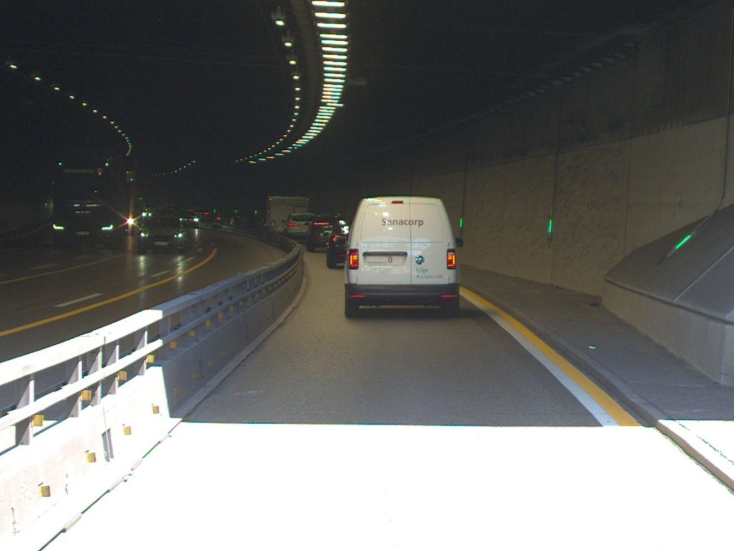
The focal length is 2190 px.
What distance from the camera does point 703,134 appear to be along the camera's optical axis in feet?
113

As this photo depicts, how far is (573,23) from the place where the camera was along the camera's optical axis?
37902 millimetres

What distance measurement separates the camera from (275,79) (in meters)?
59.9

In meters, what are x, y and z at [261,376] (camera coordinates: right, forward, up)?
(-0.99, 20.65, -0.95)

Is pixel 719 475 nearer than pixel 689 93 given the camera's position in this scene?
Yes

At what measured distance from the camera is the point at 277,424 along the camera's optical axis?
16053 mm

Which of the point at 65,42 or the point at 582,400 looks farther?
the point at 65,42

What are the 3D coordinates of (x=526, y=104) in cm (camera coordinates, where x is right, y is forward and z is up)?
(435, 5952, 461)

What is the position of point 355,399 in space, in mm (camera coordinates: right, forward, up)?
(-101, 18427, -1027)

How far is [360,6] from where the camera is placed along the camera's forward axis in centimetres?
3628

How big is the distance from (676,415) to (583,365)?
5962 mm

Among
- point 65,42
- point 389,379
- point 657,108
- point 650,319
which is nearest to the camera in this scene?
point 389,379

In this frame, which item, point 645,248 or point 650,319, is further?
point 645,248

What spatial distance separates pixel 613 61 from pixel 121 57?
16.0 m

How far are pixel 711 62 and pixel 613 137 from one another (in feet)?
33.4

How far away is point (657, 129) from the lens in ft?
128

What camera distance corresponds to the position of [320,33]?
41.0 meters

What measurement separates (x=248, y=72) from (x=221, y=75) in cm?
146

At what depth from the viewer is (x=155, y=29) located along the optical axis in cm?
4474

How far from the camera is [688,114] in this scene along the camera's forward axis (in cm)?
3579

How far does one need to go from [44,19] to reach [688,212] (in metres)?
15.3

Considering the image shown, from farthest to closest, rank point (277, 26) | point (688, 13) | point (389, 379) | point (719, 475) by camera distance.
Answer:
point (277, 26) > point (688, 13) > point (389, 379) > point (719, 475)

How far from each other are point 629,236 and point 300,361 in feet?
62.6
